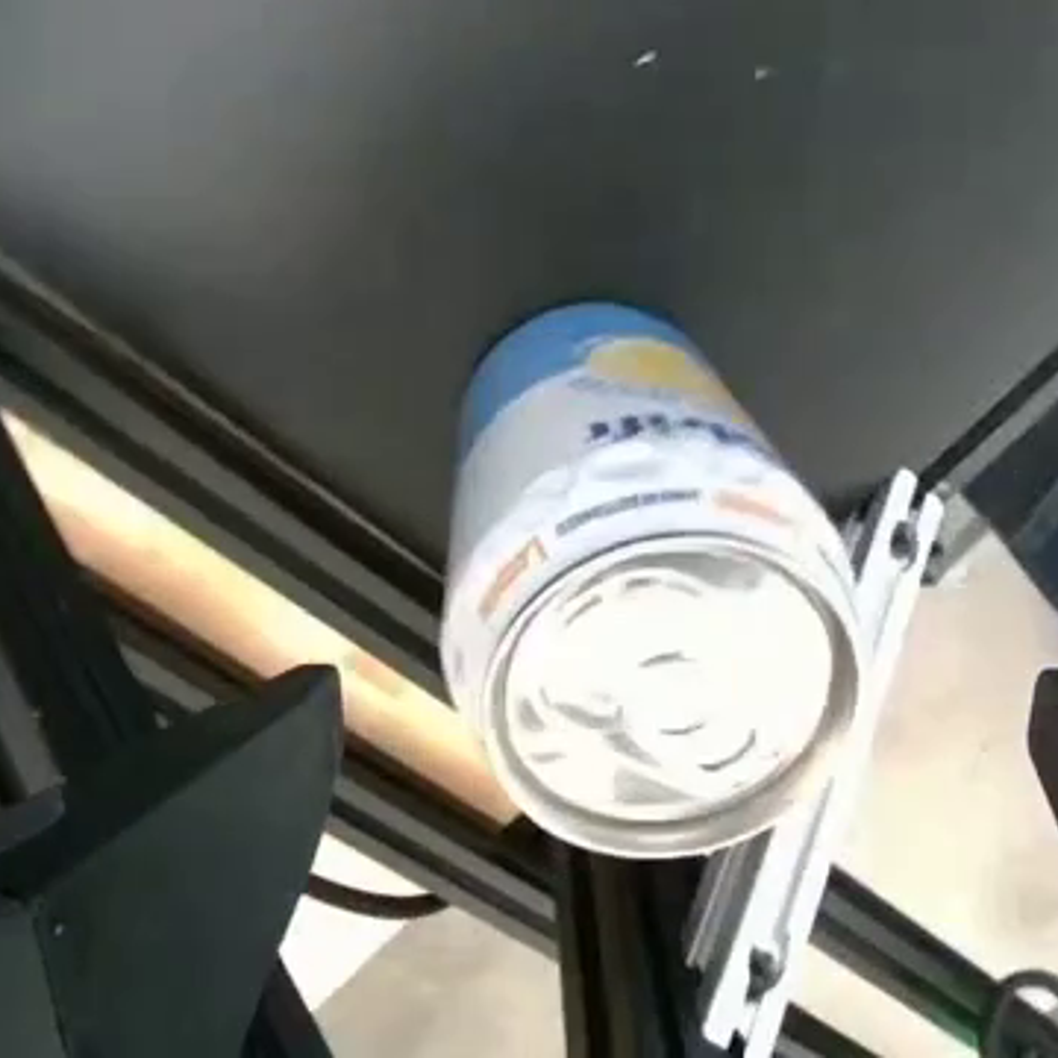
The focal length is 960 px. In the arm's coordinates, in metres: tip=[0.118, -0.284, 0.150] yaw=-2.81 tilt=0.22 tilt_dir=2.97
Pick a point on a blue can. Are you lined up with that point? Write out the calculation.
Blue can: at (636, 589)
Going straight down, the gripper lands at: (650, 624)
Error right in the picture ≈ -0.002 m
Error up in the picture ≈ 0.005 m
Picture right, in the arm's axes = (cos(yaw), sin(yaw)) = (cos(-2.81), sin(-2.81)) = (-0.946, -0.326)
Picture up, in the arm's axes = (-sin(yaw), cos(yaw)) = (0.326, -0.946)
Move = error right × picture right + error up × picture up = -0.002 × (-0.946, -0.326) + 0.005 × (0.326, -0.946) = (0.004, -0.004) m
Goal = tip + move = (0.118, -0.284) + (0.004, -0.004) = (0.122, -0.288) m
Distance to move = √(0.004² + (-0.004)²) = 0.006 m
Lined up (within 0.02 m)? 0.006 < 0.02, so yes
